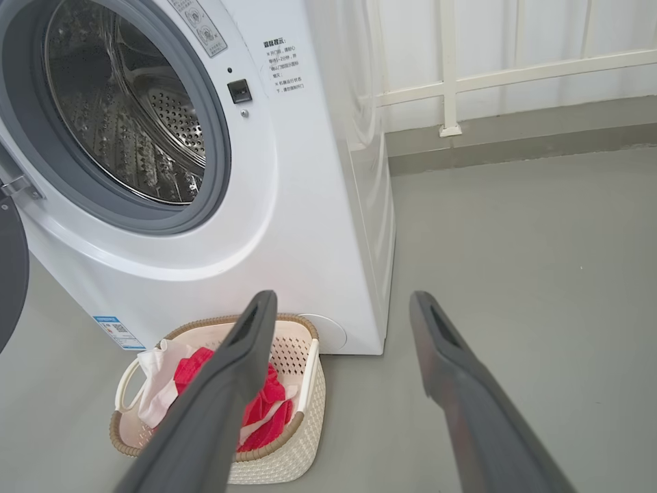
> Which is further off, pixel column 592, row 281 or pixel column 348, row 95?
pixel column 592, row 281
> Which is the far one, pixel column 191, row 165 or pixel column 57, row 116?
pixel column 191, row 165
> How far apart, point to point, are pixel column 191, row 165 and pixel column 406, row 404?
28.2 inches
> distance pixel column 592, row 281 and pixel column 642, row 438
12.0 inches
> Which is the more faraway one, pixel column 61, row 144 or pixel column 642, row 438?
pixel column 61, row 144
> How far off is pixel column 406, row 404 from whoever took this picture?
19.8 inches
